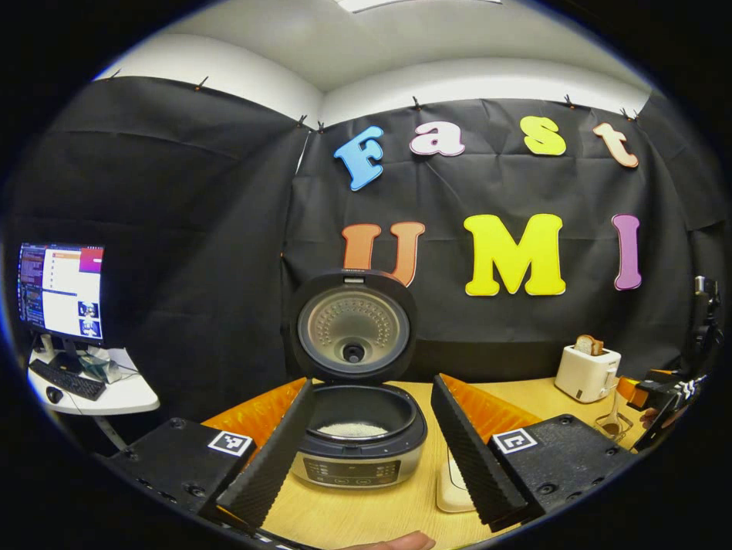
Prompt: Check which of the point at column 339, row 282 and the point at column 502, row 212 is farther from the camera.
a: the point at column 339, row 282 b: the point at column 502, row 212
Response: b

Prompt: Determine whether the point at column 335, row 243 is positioned farther from the camera than the point at column 512, row 184.
a: Yes b: No
Response: a

Prompt: For the log: distance between the point at column 223, row 146 and the point at column 339, row 282?
a: 51.9 cm b: 90.6 cm
Response: b

Prompt: Give me the depth of the point at column 400, row 132.
a: 20.1 cm b: 90.6 cm c: 42.7 cm
Response: b

Prompt: Check whether the distance from the camera to the point at column 223, row 146 exceeds 48 cm.
a: No b: Yes
Response: b

Prompt: Estimate depth: the point at column 478, row 151.
a: 73.8 cm b: 9.0 cm c: 36.7 cm d: 18.2 cm
Response: a

